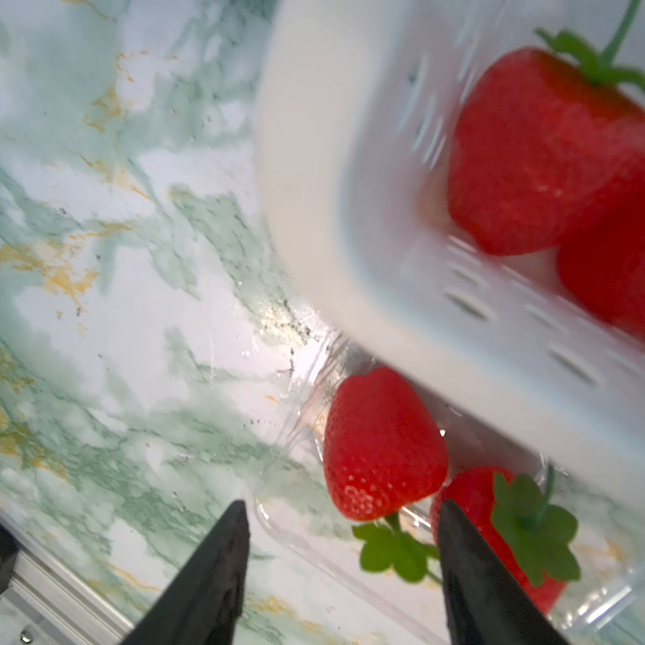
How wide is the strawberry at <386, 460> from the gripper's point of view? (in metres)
Best guess: 0.038 m.

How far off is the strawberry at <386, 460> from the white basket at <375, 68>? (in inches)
About 3.8 in apart.

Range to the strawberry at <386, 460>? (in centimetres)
10.8 cm or so.

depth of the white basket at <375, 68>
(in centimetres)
Roughly 3.5 cm.

